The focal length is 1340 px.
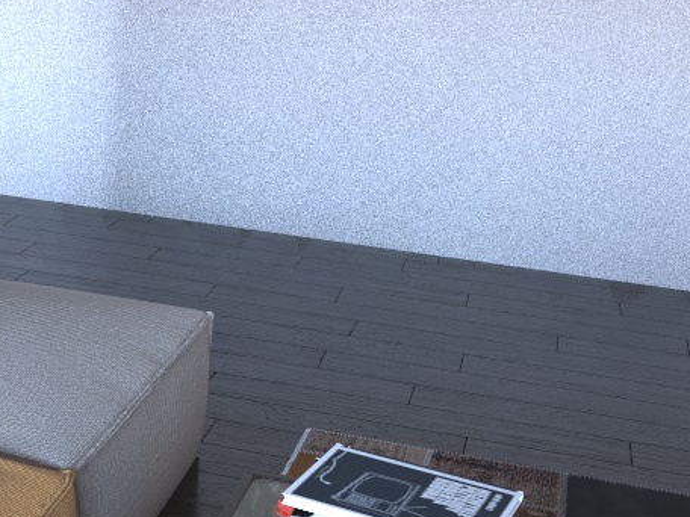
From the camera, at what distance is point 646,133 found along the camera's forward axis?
462 cm

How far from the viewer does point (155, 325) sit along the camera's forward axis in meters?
2.72

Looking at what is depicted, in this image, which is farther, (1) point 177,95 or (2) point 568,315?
(1) point 177,95

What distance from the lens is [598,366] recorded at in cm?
387

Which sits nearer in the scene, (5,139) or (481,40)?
(481,40)

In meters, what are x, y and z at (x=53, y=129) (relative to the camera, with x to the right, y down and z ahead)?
(-1.08, -0.49, 4.95)

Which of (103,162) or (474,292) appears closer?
(474,292)

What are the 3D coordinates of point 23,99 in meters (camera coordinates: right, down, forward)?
(-1.20, -0.60, 4.94)

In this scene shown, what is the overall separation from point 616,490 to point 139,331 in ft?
3.75

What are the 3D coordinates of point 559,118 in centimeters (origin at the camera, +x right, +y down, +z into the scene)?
(71, -47, 465)

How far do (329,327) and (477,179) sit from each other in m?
1.05

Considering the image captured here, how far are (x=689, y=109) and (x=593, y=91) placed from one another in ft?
1.00

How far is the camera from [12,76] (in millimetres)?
4920

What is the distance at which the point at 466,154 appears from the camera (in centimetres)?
473

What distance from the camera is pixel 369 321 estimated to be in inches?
159

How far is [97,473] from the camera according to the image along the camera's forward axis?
2.18 meters

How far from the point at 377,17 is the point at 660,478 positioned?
2.09 meters

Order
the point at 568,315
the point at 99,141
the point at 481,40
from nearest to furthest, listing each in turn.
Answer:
the point at 568,315, the point at 481,40, the point at 99,141

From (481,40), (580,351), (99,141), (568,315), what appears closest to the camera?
(580,351)

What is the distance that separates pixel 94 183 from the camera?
4975 mm

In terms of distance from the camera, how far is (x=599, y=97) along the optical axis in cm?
461

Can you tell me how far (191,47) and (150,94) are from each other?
9.1 inches

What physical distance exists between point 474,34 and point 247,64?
0.79 m
